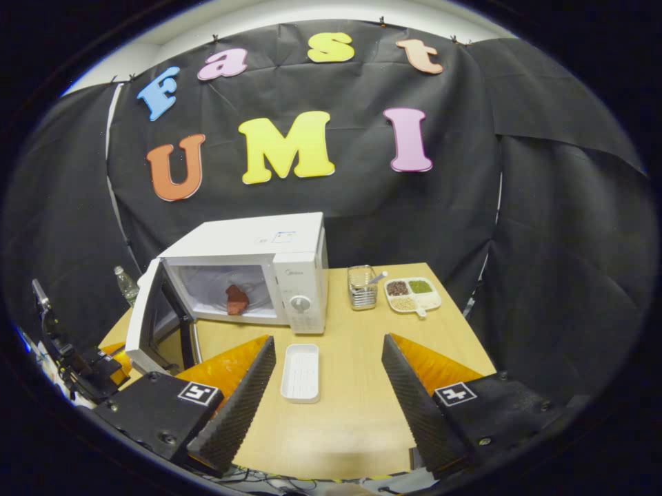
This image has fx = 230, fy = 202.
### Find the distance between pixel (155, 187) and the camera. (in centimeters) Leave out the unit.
74.8

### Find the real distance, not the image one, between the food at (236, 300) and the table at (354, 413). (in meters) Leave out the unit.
0.460

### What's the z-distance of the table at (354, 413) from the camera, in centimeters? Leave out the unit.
29.9

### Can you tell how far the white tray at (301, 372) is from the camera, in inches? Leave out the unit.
15.6

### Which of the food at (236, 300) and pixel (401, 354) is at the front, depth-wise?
pixel (401, 354)

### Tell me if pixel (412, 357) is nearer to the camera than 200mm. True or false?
True.

